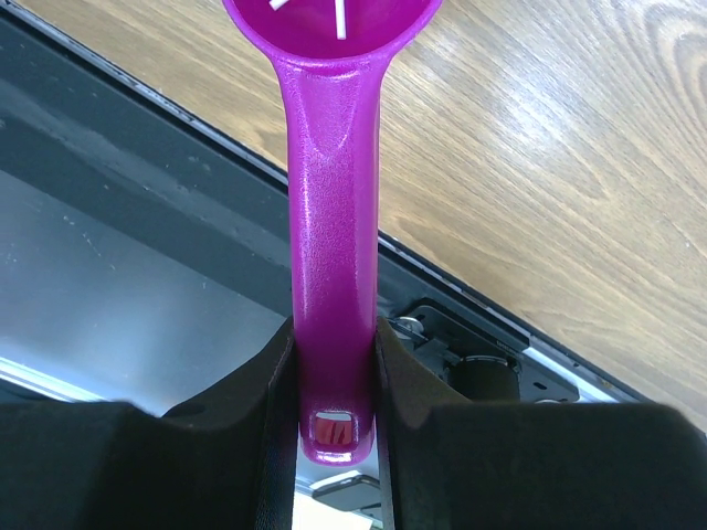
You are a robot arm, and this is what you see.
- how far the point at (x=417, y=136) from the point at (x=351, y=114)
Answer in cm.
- Roughly 16 centimeters.
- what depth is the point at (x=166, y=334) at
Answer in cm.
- Roughly 46 centimeters.
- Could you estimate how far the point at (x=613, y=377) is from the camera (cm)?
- Roughly 40 centimeters.
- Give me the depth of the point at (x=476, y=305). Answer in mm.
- Roughly 355 millimeters.
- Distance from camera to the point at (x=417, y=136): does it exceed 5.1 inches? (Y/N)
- Y.
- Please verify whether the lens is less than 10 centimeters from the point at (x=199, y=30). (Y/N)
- N.
